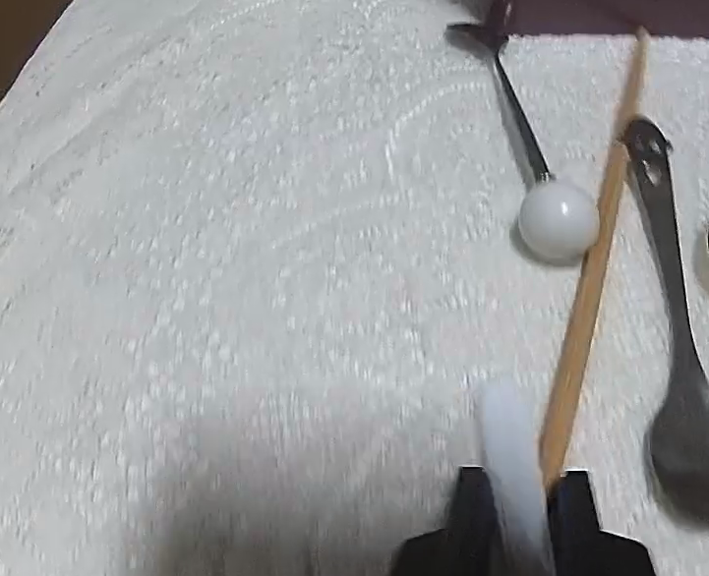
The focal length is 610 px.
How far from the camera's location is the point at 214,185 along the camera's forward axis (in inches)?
7.58

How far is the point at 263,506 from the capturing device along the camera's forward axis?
0.421 feet

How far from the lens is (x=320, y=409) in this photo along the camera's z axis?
141mm

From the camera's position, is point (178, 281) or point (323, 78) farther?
point (323, 78)

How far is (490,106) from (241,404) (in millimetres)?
130

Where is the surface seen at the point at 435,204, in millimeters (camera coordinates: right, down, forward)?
(23, -24, 176)

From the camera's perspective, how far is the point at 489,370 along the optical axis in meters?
0.141

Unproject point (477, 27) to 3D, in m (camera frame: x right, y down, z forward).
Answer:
(0.046, -0.110, 0.233)

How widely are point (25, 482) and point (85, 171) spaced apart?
11.4cm

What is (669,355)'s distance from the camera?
0.446ft

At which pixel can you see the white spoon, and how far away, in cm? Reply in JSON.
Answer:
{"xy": [508, 441], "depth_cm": 12.9}

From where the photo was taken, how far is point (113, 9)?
297 millimetres

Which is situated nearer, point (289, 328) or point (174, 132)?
point (289, 328)

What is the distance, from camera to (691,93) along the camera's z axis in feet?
0.654

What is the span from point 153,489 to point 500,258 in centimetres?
10.8

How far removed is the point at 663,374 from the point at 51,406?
0.534 feet

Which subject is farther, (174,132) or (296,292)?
(174,132)

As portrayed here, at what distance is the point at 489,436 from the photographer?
0.428 feet
